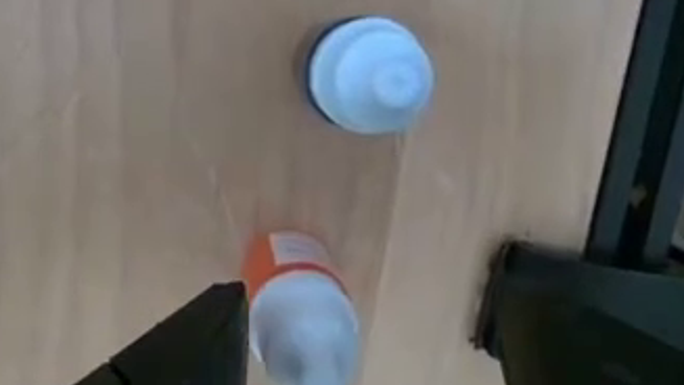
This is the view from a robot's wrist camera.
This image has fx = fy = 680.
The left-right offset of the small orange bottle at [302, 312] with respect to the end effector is 10mm left.
